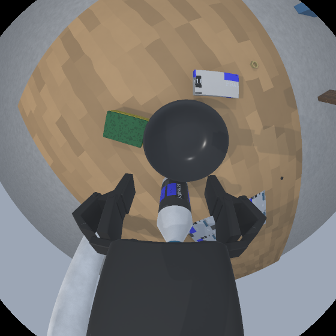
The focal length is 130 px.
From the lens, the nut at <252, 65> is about 18 centimetres away.
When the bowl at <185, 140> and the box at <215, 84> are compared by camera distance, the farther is the bowl.
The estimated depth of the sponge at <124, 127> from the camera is 24 centimetres.
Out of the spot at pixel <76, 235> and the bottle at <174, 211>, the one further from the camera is the spot at pixel <76, 235>.
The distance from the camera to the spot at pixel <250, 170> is 31 centimetres.
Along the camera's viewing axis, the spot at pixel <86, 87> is 22 centimetres out.
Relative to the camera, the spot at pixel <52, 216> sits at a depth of 155 centimetres.
